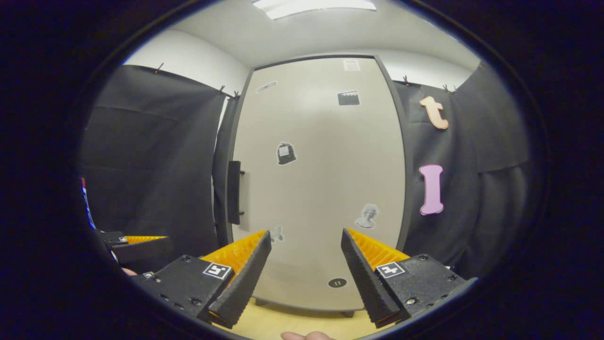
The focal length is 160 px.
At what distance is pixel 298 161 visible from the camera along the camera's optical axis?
11.27 inches

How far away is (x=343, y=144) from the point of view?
26.6 cm

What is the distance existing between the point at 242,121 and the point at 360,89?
292 mm

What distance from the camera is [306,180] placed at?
27.9 cm

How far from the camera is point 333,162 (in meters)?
0.268

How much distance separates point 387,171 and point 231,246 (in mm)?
262

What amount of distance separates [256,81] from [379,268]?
1.638ft

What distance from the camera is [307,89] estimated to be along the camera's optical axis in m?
0.296

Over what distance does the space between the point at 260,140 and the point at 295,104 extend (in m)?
0.120

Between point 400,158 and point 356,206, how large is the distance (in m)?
0.129

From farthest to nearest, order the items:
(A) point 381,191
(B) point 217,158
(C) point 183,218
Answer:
1. (B) point 217,158
2. (C) point 183,218
3. (A) point 381,191

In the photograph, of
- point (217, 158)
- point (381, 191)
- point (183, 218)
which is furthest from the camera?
point (217, 158)

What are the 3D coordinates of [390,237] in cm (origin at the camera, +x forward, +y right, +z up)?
(22.6, 16.4, -13.6)

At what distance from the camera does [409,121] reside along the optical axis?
0.686 metres

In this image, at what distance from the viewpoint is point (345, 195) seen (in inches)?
10.18

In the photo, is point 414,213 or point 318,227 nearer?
point 318,227

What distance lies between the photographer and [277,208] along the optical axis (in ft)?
0.955

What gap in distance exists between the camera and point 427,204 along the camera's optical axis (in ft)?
2.091

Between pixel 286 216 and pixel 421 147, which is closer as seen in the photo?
pixel 286 216

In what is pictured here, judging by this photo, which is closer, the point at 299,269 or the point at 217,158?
the point at 299,269

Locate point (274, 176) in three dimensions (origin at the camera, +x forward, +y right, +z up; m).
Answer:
(0.297, -0.057, -0.006)

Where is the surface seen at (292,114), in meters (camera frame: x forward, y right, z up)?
(0.299, -0.023, 0.143)

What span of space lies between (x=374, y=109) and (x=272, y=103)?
231 millimetres
